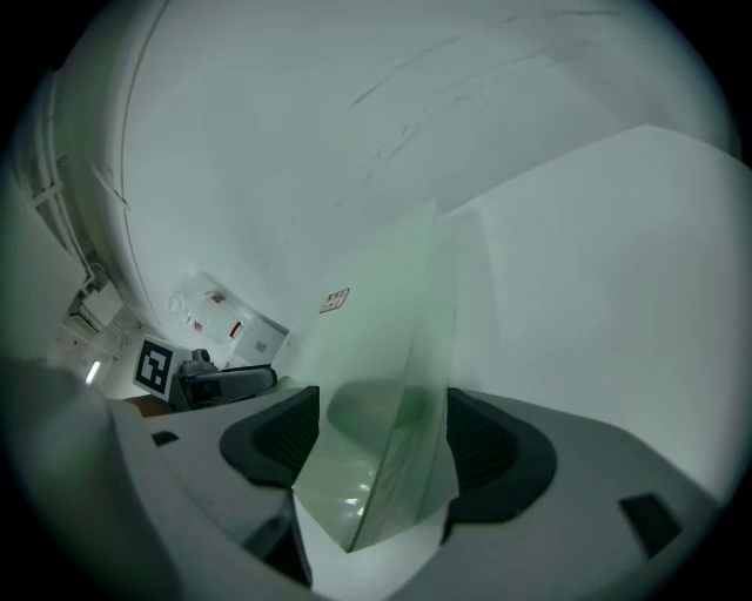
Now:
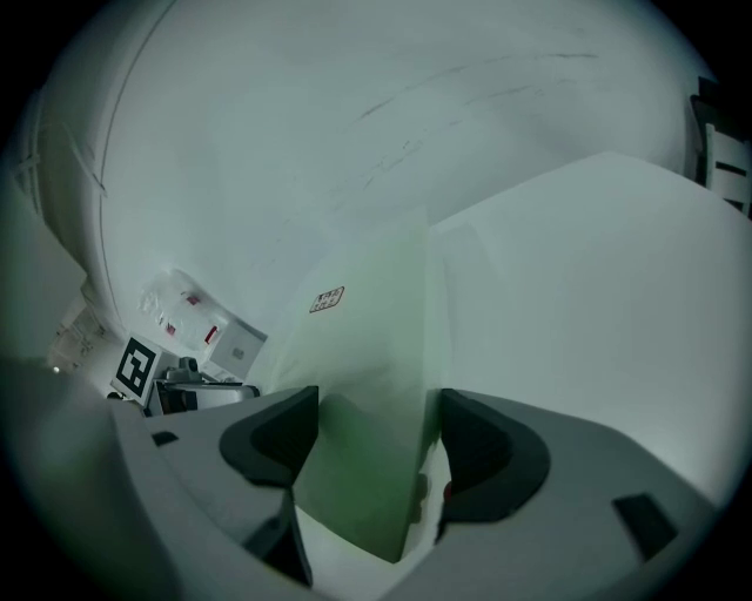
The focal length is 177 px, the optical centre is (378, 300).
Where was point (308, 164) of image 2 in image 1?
[304, 165]
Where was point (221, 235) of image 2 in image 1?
[235, 239]
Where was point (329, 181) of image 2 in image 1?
[327, 179]
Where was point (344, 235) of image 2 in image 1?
[350, 233]
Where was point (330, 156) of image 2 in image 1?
[325, 153]
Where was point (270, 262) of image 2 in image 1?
[283, 262]
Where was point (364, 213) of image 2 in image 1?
[367, 209]
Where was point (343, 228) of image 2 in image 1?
[348, 226]
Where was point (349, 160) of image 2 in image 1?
[344, 154]
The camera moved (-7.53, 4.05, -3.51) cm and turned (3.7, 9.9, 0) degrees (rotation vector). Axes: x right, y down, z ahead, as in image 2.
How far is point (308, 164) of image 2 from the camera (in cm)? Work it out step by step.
Same point in image 1: (304, 165)
Lens distortion: too large to triangulate
Depth by eye ≈ 43.4 cm
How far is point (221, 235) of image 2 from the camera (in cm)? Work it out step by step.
Same point in image 1: (235, 239)
Lens distortion: too large to triangulate
Depth by eye ≈ 55.9 cm
